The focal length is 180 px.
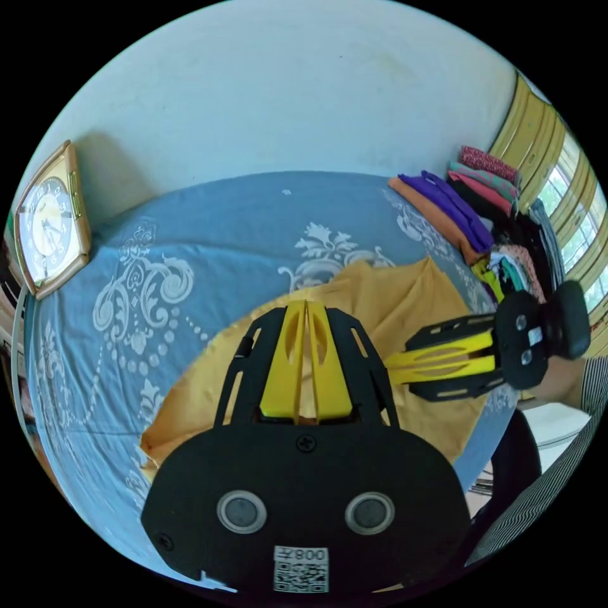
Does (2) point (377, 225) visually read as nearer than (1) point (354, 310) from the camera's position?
No

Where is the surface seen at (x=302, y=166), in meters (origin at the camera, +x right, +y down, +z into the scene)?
(-0.017, -0.804, 0.808)

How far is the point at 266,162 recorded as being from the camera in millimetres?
717

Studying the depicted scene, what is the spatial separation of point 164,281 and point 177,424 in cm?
39.8

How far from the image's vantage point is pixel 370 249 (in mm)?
620

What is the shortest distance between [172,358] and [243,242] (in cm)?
40.2

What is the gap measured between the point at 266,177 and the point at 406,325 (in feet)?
2.93

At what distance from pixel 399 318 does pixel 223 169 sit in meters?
0.99

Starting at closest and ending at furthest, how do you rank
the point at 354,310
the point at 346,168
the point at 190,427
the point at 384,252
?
the point at 190,427 → the point at 354,310 → the point at 384,252 → the point at 346,168

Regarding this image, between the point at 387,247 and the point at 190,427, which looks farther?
the point at 387,247

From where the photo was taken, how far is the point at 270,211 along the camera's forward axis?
0.61 metres

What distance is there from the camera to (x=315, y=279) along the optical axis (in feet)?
1.70

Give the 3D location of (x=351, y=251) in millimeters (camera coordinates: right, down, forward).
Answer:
(160, -204, 593)

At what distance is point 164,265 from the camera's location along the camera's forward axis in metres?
0.46

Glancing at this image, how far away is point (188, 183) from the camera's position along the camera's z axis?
0.62 meters

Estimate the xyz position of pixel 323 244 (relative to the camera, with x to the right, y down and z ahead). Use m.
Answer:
(0.063, -0.223, 0.584)

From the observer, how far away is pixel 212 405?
0.31m

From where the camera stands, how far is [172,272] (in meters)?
0.45

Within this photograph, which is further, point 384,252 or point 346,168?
point 346,168

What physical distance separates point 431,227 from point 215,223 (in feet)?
3.67

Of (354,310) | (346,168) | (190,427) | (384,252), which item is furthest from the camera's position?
(346,168)

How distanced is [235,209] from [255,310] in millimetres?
444

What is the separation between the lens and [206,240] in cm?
51.3
